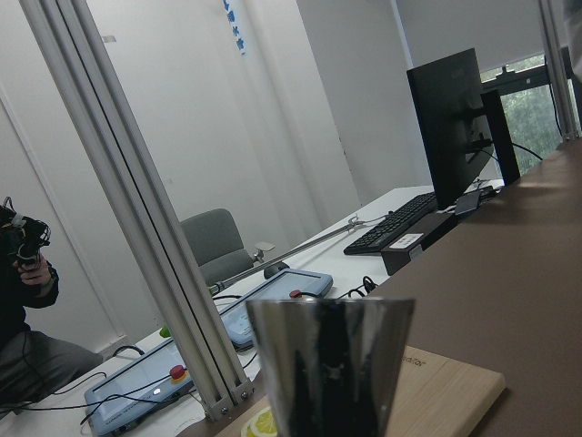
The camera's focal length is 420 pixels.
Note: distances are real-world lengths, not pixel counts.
distance from pixel (x=430, y=291) to pixel (x=317, y=137): 1.9 m
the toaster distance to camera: not in this picture
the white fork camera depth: no white fork in view
pixel (x=221, y=224) depth (from camera): 2.2 m
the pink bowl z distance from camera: no pink bowl in view
